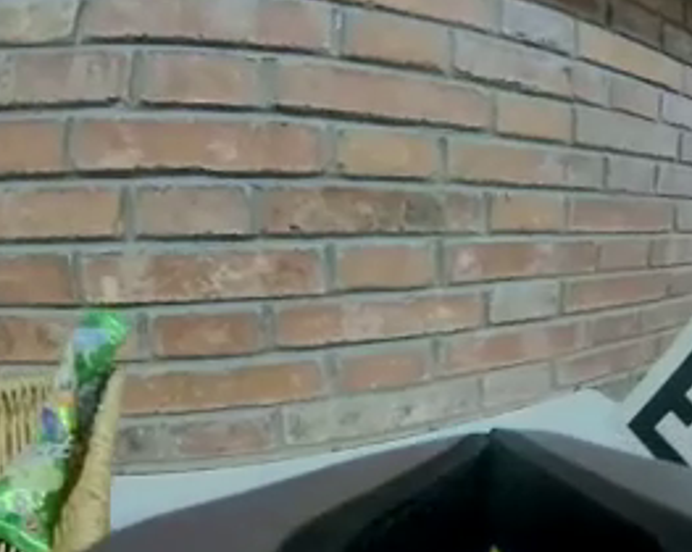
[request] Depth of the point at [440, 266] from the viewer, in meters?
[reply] 0.435 m
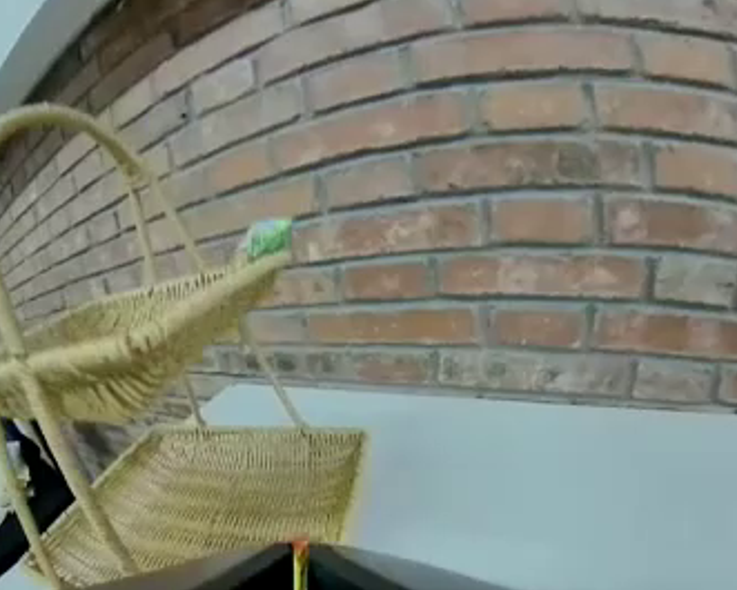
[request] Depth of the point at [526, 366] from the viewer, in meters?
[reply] 0.403 m
